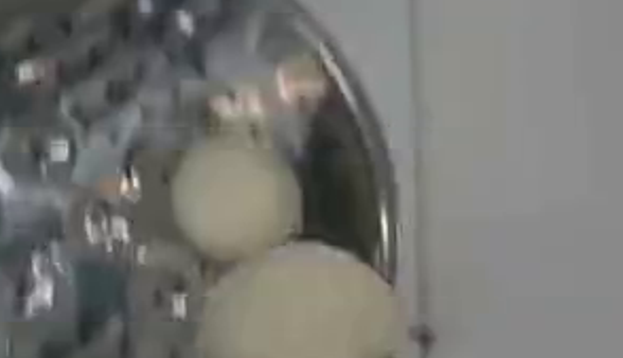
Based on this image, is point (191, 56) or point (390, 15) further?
point (390, 15)

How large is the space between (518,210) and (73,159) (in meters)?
0.357

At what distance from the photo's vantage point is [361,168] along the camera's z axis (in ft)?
1.259

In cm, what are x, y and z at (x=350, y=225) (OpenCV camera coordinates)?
(2.1, 2.6, 38.4)

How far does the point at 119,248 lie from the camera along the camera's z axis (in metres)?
0.374

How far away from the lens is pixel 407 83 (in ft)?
2.364

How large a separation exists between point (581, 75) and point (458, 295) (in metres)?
0.209

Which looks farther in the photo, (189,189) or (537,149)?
(537,149)

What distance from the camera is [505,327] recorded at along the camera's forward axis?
55.2 cm

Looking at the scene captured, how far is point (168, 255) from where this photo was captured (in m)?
0.387

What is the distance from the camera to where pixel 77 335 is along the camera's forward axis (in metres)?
0.349

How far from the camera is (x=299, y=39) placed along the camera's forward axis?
1.296 ft

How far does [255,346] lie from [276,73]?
24.8 cm

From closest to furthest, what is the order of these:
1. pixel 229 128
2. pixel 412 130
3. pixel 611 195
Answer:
pixel 229 128 → pixel 611 195 → pixel 412 130

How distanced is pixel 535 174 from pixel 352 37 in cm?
24.2

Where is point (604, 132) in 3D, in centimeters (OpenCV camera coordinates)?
(21.0, -3.3, 51.0)

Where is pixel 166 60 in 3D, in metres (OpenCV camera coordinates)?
(-0.089, -0.072, 0.421)

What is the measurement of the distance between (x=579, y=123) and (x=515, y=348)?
177mm

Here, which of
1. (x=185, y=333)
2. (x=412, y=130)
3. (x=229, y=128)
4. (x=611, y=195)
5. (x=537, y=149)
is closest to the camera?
(x=185, y=333)

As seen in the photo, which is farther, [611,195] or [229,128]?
[611,195]

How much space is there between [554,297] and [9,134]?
391mm

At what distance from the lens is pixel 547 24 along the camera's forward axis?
22.92 inches

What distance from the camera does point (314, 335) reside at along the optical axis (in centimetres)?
19.4
